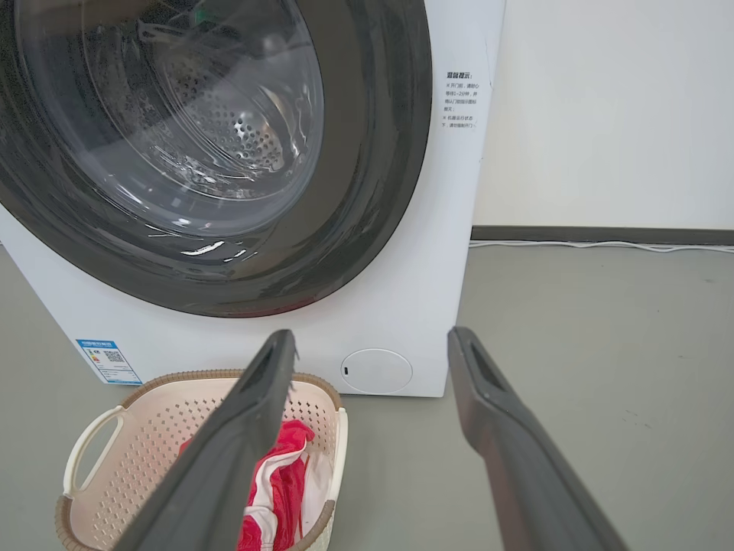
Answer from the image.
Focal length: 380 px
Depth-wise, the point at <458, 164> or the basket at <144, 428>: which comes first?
point at <458, 164>
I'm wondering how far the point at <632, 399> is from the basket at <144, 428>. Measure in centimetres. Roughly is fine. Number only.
75
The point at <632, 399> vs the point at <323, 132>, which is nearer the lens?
point at <323, 132>
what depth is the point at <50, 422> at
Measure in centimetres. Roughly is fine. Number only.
62
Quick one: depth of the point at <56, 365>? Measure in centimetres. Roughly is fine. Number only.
73
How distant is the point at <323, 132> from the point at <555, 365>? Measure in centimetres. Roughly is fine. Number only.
58
